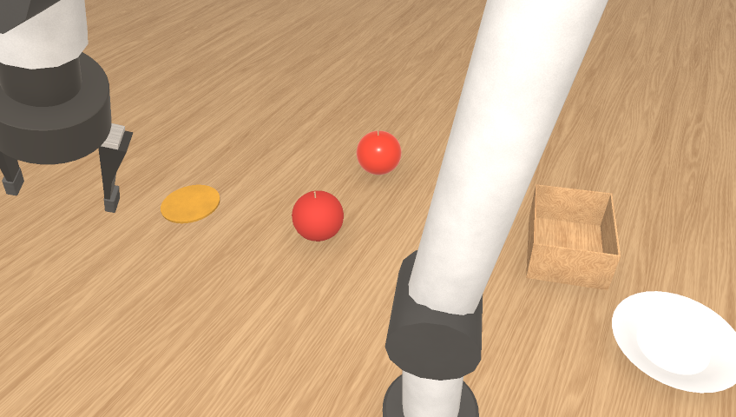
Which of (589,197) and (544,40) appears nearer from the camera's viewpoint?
(544,40)

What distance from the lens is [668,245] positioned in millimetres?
804

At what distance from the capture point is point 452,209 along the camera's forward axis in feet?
1.21

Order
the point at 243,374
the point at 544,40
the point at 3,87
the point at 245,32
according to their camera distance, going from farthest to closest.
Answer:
the point at 245,32, the point at 243,374, the point at 3,87, the point at 544,40

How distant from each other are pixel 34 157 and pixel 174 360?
0.40m

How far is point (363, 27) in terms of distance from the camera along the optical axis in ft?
4.92

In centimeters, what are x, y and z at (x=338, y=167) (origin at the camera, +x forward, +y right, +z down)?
(99.3, -5.4, -7.7)

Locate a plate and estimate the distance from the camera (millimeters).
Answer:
(676, 341), 670 millimeters

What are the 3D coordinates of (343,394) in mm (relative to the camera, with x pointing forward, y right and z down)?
(638, -30, 222)

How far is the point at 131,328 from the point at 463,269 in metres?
0.53

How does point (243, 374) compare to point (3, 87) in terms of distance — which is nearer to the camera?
point (3, 87)

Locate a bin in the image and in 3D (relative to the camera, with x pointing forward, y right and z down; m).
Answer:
(575, 230), at (0.833, 0.324, 0.035)

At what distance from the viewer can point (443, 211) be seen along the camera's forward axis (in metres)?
0.38

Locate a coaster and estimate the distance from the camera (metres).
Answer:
(190, 203), 0.922 metres

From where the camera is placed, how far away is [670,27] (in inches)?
55.65

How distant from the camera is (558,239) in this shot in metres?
0.82

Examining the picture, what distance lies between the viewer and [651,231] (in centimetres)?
82.9

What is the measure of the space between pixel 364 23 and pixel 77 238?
3.219 ft

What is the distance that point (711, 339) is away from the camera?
26.25 inches

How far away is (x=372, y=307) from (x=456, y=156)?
42.8 centimetres
